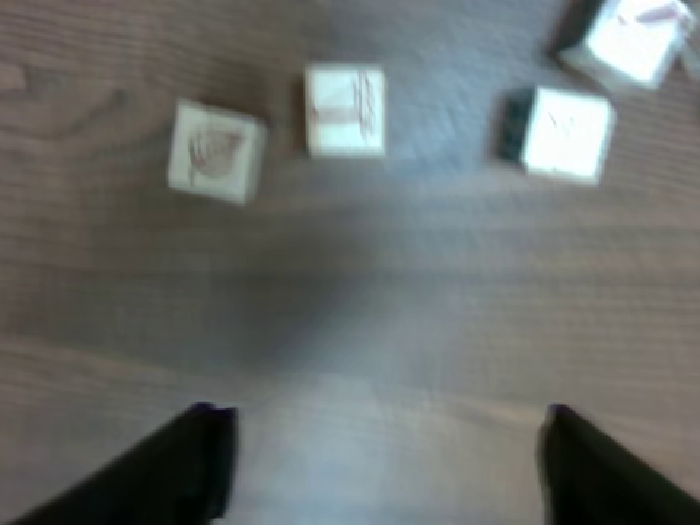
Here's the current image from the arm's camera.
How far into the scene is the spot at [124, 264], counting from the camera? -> 0.219 meters.
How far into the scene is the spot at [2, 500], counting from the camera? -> 0.249 meters.
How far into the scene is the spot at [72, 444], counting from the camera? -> 0.242 meters.
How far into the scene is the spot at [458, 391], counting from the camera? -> 0.242 meters.
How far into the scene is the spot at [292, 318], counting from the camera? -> 0.228 meters.
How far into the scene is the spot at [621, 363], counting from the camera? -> 0.241 meters.
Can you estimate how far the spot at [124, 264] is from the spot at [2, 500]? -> 0.147 meters.
